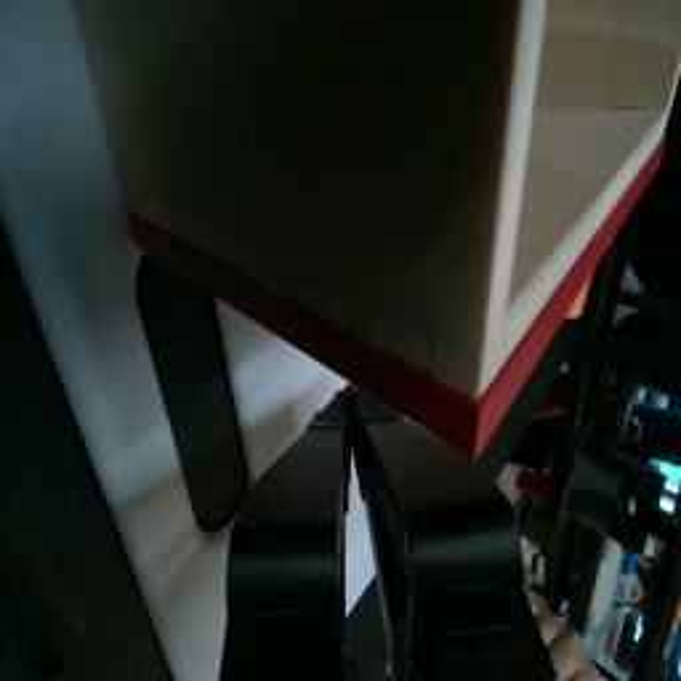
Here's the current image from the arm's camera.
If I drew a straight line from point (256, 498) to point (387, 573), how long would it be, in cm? 4.4 cm
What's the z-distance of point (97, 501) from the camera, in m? 0.112 m
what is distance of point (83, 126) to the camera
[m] 0.091 m
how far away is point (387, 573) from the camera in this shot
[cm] 10.7 cm
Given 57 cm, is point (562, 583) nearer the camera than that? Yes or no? no
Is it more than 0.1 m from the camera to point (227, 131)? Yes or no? no
